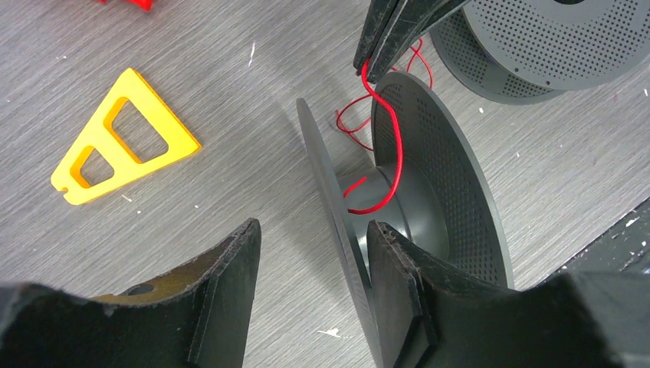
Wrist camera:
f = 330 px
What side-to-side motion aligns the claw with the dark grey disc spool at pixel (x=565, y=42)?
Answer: 20.7 cm to the right to line up with the dark grey disc spool at pixel (x=565, y=42).
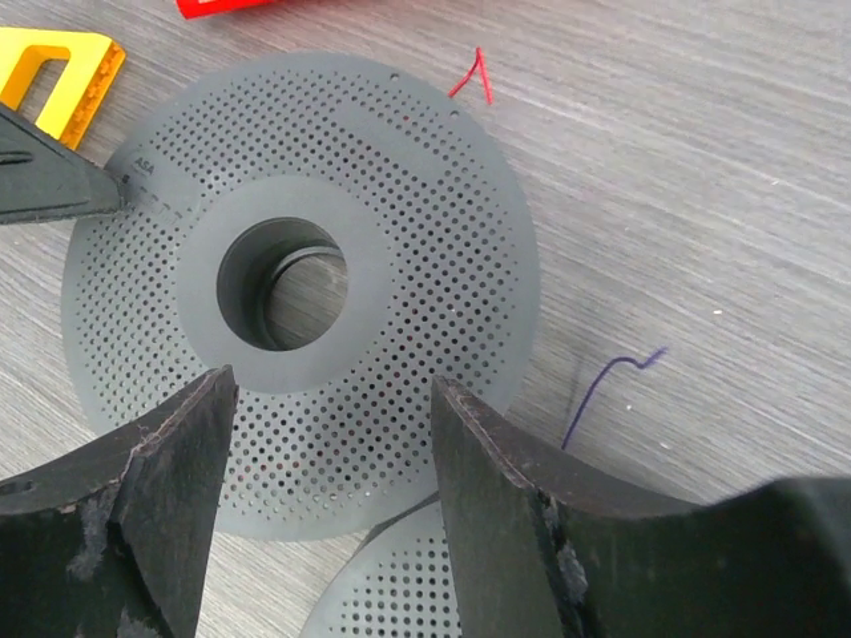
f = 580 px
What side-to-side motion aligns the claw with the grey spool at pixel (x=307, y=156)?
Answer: 1.1 cm to the left to line up with the grey spool at pixel (x=307, y=156).
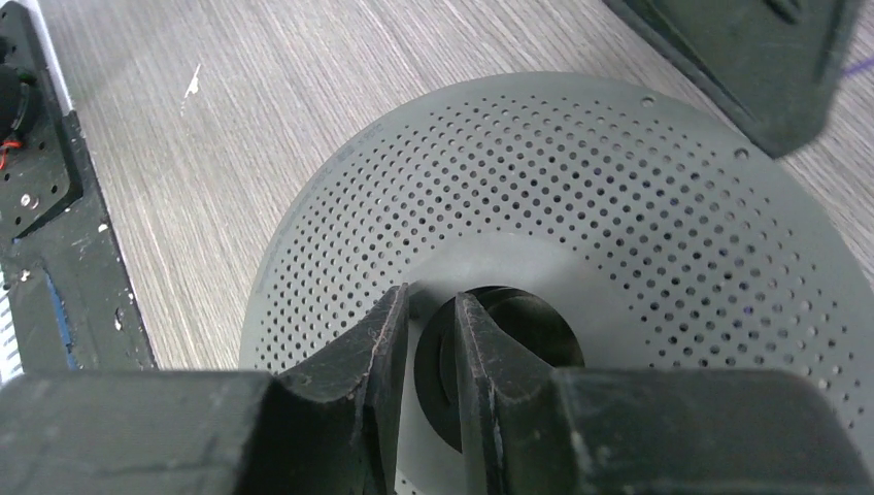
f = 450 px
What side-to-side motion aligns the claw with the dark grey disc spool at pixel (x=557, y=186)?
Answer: 3.9 cm to the right to line up with the dark grey disc spool at pixel (x=557, y=186).
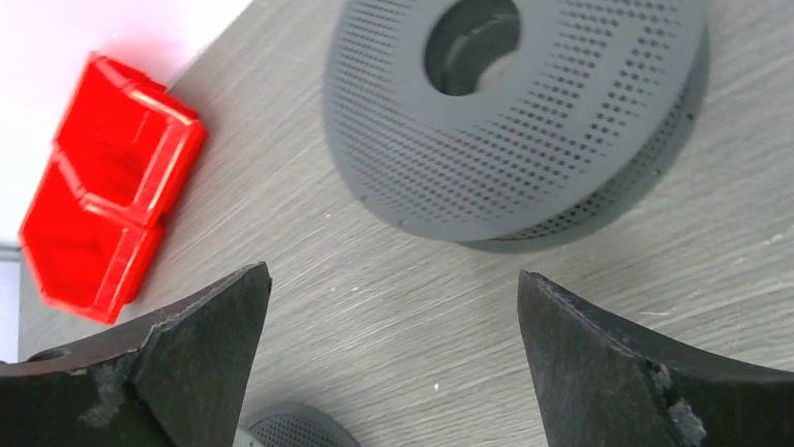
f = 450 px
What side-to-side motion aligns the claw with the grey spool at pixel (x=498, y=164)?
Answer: 4.8 cm to the right to line up with the grey spool at pixel (x=498, y=164).
